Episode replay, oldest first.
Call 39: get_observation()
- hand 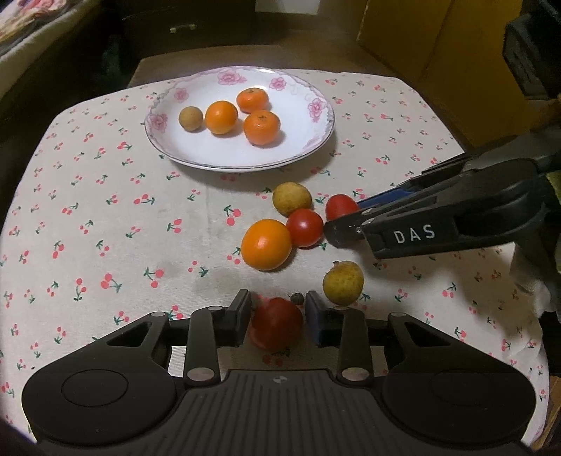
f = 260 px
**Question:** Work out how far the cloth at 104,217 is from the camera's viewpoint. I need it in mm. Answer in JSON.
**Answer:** {"answer_mm": 193}

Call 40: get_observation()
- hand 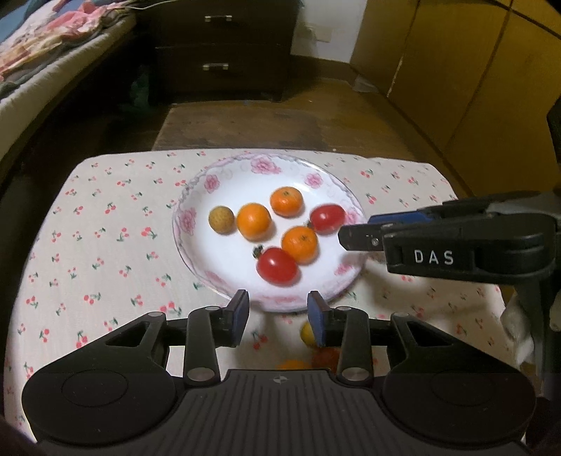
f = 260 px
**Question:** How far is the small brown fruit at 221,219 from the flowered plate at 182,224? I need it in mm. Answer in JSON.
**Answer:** {"answer_mm": 38}

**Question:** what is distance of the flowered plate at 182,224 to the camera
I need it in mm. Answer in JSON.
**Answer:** {"answer_mm": 230}

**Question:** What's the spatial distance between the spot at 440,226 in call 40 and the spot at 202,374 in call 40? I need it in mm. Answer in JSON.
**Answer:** {"answer_mm": 111}

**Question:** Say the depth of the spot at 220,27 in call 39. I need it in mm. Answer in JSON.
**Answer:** {"answer_mm": 762}

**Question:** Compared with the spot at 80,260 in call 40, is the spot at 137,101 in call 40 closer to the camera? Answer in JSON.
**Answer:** {"answer": false}

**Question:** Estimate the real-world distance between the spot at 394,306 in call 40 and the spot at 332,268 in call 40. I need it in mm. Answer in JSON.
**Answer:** {"answer_mm": 78}

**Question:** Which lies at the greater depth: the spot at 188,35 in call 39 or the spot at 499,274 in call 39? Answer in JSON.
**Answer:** {"answer": "spot at 188,35 in call 39"}

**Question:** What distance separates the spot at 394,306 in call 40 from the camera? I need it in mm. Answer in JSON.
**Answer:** {"answer_mm": 242}

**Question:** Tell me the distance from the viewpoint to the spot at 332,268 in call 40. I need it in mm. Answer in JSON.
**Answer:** {"answer_mm": 245}

